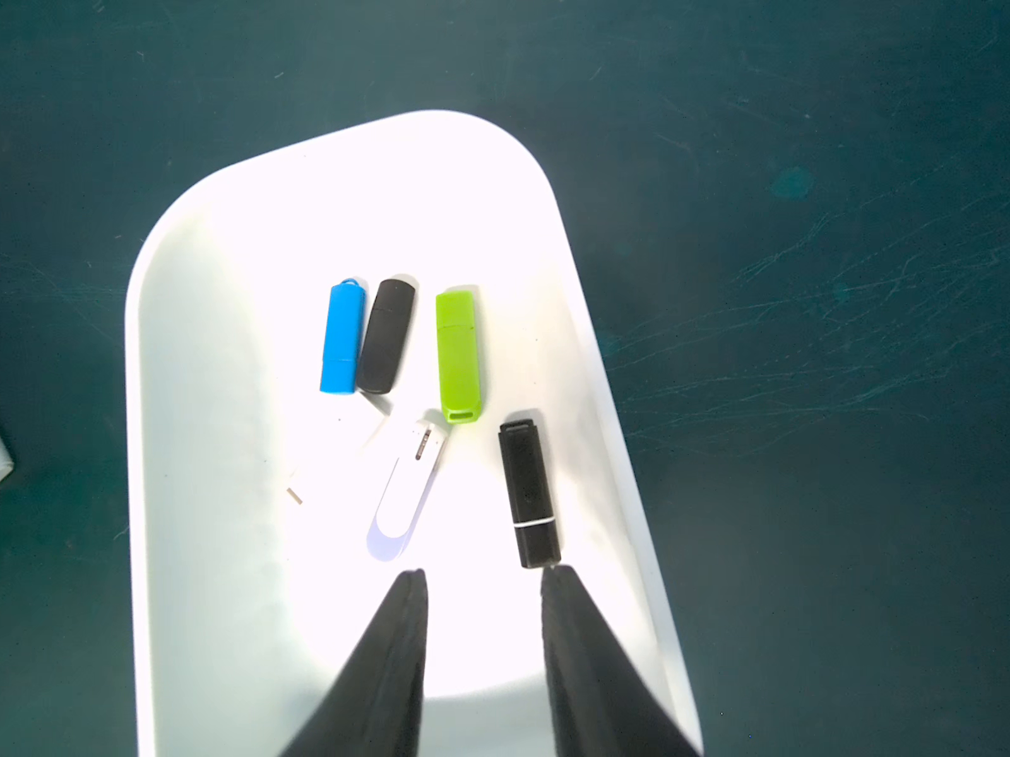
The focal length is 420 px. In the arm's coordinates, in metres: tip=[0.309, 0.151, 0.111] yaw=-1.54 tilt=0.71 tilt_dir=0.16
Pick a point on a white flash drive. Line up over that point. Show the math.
White flash drive: pixel (336, 451)
Where the gripper would land: (502, 540)
Error right in the picture ≈ -0.082 m
Error up in the picture ≈ 0.038 m
Picture right, in the arm's axes = (cos(yaw), sin(yaw)) = (cos(-1.54), sin(-1.54)) = (0.031, -1.000)
Picture up, in the arm's axes = (-sin(yaw), cos(yaw)) = (1.000, 0.031)
Move = error right * picture right + error up * picture up = -0.082 * (0.031, -1.000) + 0.038 * (1.000, 0.031) = (0.035, 0.083) m
Target = tip + move = (0.309, 0.151) + (0.035, 0.083) = (0.344, 0.234) m
Distance to move = sqrt(0.035^2 + 0.083^2) = 0.090 m
Lined up already (within 0.02 m)? 0.090 >= 0.02, so no
